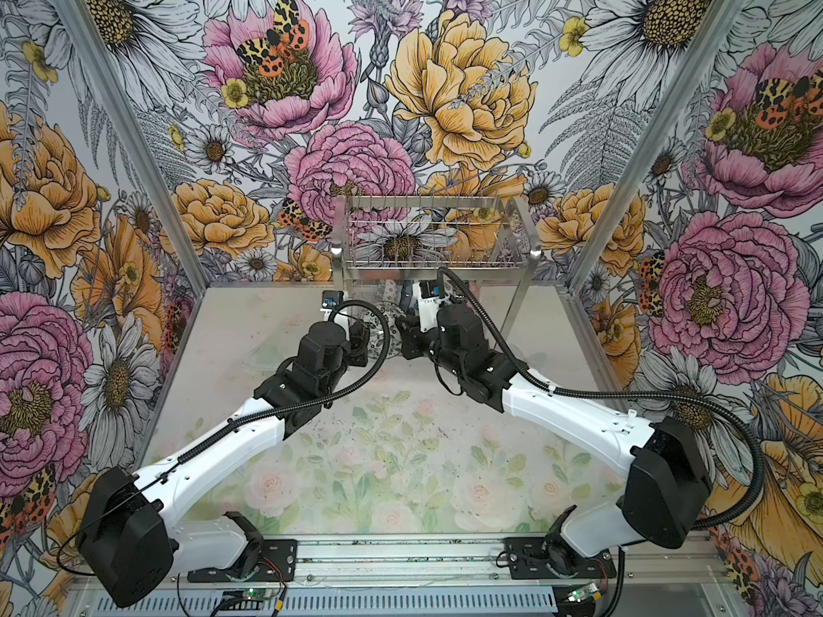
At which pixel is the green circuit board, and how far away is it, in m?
(250, 593), 0.715 m
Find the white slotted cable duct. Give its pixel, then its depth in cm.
(510, 602), 71.9 cm
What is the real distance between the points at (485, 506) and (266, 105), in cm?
98.7
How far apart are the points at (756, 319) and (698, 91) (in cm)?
48.4
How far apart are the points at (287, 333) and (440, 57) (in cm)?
75.5
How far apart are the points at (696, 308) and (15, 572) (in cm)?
132.5
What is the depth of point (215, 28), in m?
0.76
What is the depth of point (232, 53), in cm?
78.7
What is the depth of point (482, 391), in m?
0.59
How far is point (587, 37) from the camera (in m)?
0.78
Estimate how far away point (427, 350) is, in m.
0.69
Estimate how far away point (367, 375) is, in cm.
56.2
